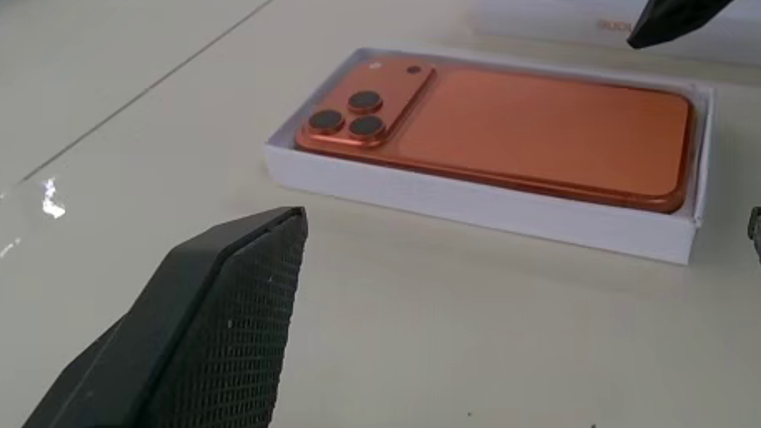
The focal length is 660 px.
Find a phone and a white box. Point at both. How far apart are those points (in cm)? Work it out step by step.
Phone: at (522, 130), depth: about 26.2 cm
White box: at (640, 233), depth: about 22.4 cm
Offset in the image plane: about 5.3 cm
Depth offset = 26.2 - 22.4 = 3.8 cm
Straight-line distance = sqrt(offset in the image plane^2 + depth offset^2) = sqrt(5.3^2 + 3.8^2) = 6.5 cm
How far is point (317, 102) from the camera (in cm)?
29.5
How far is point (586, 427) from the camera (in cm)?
18.1
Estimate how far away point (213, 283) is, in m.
0.07
